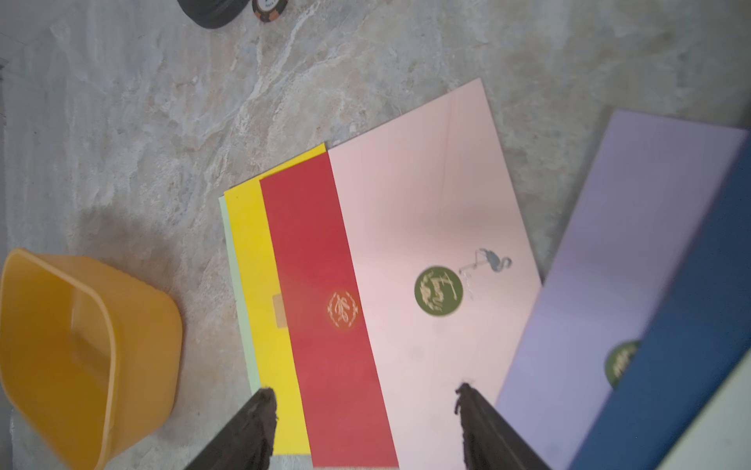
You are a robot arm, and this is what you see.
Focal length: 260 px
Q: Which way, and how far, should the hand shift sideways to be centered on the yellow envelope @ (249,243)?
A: left 11 cm
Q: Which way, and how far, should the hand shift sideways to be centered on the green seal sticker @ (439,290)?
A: right 5 cm
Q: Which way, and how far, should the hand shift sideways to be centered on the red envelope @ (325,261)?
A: left 3 cm
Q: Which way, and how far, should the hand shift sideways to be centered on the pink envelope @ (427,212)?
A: right 4 cm
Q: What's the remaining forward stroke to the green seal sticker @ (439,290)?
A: 8 cm
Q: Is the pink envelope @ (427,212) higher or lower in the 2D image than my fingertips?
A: higher
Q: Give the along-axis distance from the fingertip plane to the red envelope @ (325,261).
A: 12 cm
